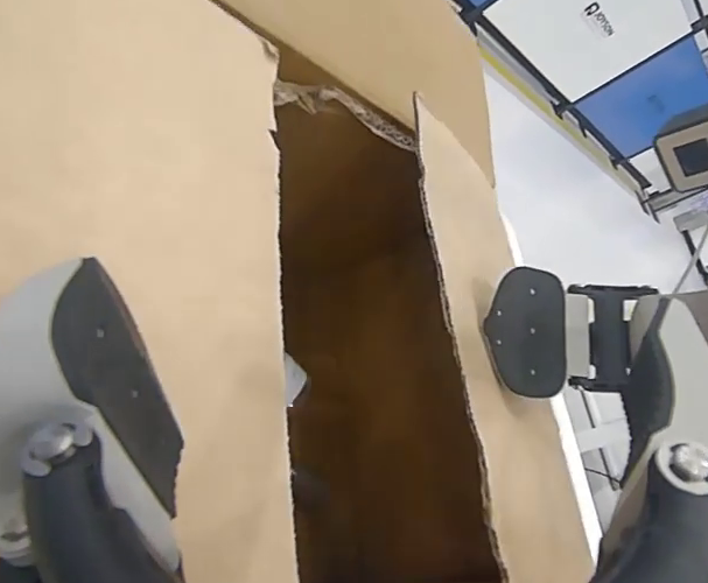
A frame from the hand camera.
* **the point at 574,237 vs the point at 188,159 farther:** the point at 574,237
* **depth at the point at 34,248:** 6 inches
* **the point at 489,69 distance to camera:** 124 inches
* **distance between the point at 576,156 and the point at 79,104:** 169 inches
